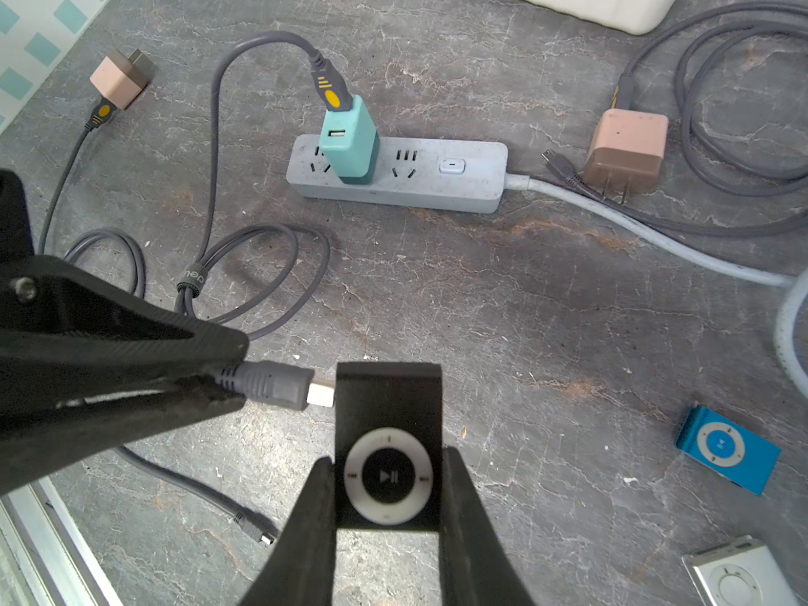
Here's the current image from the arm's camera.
> A rope from the camera is just long enough to reach the brushed silver player seen at <729, 576>. Would it reach the grey moulded plug too?
yes
> Of the glossy blue player seen at <727, 450> or the pale oblong power strip, which one would someone be wrong to call the one on the left in this photo?
the glossy blue player
> Rotate this picture by 180°. Which side is the grey moulded plug on relative to the glossy blue player seen at <727, 450>, left or right?
right
> If a tool sweeps the brushed silver player seen at <729, 576> rightward in the camera image, does the brushed silver player seen at <729, 576> get closer to the grey moulded plug?
no
> If a banner gradually covered the image from the top down, which of the glossy blue player seen at <727, 450> or the brushed silver player seen at <729, 576> would be hidden first?
the glossy blue player
> Putting the brushed silver player seen at <729, 576> into the spot the pale oblong power strip currently occupies means moving it which way in the image, right or left?
left
